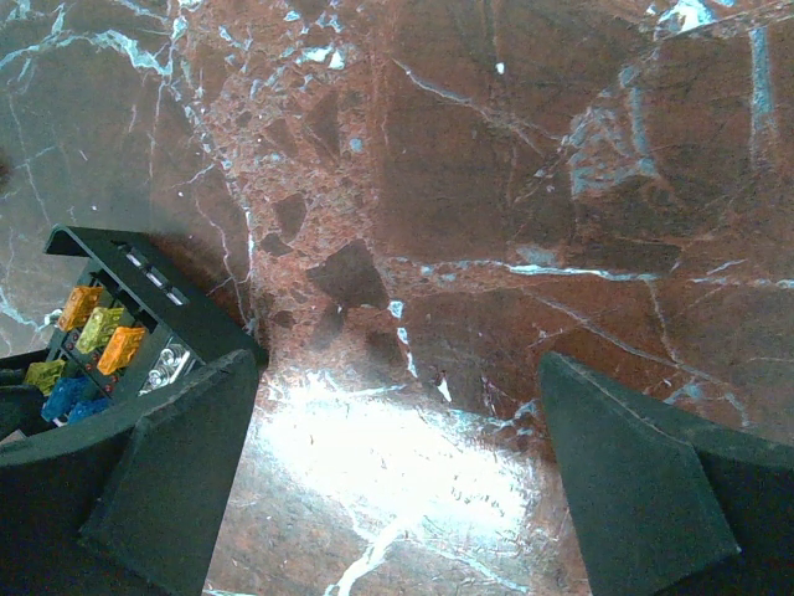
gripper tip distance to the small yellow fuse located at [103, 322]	10.4cm
